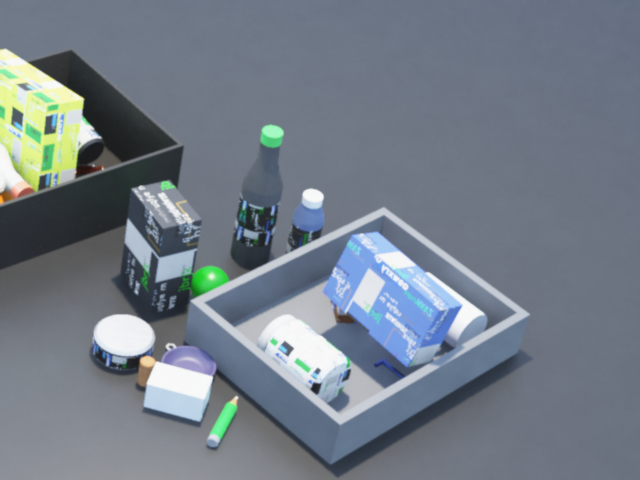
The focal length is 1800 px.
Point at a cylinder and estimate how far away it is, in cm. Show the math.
Location: (145, 370)
Edge pixels: (143, 386), (148, 357)
Size in pixels = sqrt((148 - 143)**2 + (386 - 357)**2) = 29 px
Real size ~ 4.2 cm
Depth = focal length * real size / size in pixels = 1800 * 4.2 / 29 = 260.7 cm
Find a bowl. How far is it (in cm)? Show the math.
Location: (190, 360)
Edge pixels: (166, 352), (215, 365)
Size in pixels = sqrt((215 - 166)**2 + (365 - 352)**2) = 51 px
Real size ~ 7.0 cm
Depth = focal length * real size / size in pixels = 1800 * 7.0 / 51 = 247.1 cm
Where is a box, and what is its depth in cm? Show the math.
Location: (178, 391)
Edge pixels: (147, 383), (207, 399)
Size in pixels = sqrt((207 - 147)**2 + (399 - 383)**2) = 62 px
Real size ~ 8.4 cm
Depth = focal length * real size / size in pixels = 1800 * 8.4 / 62 = 243.9 cm
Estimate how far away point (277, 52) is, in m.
3.22
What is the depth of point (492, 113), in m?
3.18
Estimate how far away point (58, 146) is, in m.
2.66
